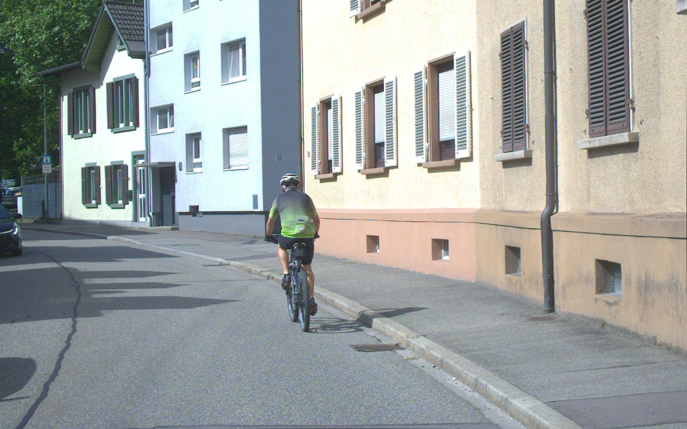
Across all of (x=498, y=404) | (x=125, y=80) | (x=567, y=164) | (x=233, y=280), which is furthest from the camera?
(x=125, y=80)

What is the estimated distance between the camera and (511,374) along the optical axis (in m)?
9.68

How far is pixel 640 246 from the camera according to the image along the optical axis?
35.8 ft

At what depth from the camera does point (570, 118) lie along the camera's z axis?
1319 cm

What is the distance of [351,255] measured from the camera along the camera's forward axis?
23999 millimetres

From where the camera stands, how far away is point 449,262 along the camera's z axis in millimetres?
18424

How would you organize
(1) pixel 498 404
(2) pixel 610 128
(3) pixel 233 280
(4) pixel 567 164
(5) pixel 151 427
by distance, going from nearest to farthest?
1. (5) pixel 151 427
2. (1) pixel 498 404
3. (2) pixel 610 128
4. (4) pixel 567 164
5. (3) pixel 233 280

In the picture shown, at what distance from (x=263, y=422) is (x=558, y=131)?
621cm

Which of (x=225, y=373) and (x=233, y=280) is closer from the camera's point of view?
(x=225, y=373)

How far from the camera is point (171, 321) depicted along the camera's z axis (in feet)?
47.9

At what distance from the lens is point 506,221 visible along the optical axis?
624 inches

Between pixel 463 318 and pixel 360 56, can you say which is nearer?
pixel 463 318

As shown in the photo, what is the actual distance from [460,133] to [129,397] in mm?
10314

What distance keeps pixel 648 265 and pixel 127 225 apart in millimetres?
37232

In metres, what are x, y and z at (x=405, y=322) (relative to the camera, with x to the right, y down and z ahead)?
(0.72, 1.24, 13.65)

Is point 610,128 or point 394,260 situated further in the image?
point 394,260

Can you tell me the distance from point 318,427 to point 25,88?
199 ft

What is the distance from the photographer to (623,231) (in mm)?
11173

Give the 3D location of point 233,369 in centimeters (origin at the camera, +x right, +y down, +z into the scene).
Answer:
(-94, 138, 1066)

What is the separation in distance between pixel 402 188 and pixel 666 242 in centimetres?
1106

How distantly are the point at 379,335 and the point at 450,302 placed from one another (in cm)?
220

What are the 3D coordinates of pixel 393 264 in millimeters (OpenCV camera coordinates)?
(911, 934, 21295)

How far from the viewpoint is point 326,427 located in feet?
26.4
